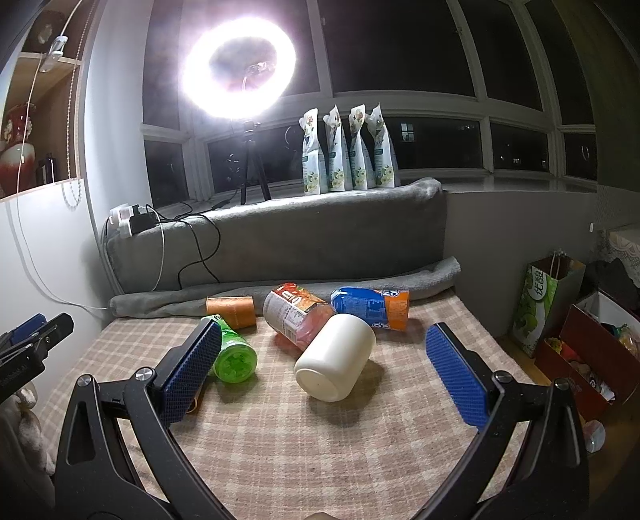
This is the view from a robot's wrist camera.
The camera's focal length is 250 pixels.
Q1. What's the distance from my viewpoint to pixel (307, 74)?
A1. 0.997 m

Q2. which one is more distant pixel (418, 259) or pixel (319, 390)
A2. pixel (418, 259)

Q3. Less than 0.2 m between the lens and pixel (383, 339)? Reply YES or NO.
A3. NO

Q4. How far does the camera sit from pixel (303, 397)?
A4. 0.271 m

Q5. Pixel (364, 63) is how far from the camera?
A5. 0.990 m

